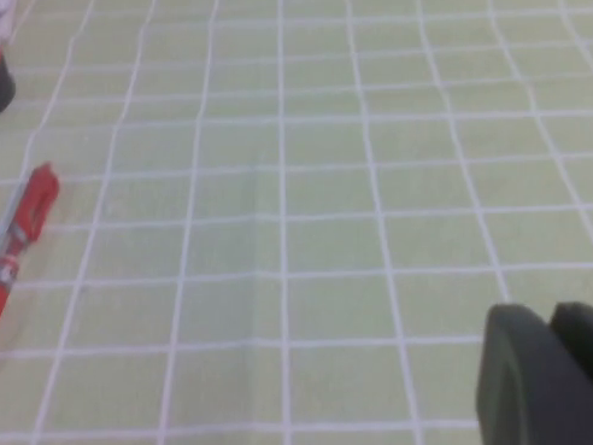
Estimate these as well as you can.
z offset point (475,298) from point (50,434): 4.7 centimetres
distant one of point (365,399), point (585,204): Point (585,204)
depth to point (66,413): 27.8 centimetres
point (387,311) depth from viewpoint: 31.4 centimetres
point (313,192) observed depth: 37.5 centimetres
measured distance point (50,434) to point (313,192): 17.4 centimetres
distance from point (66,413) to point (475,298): 17.5 centimetres
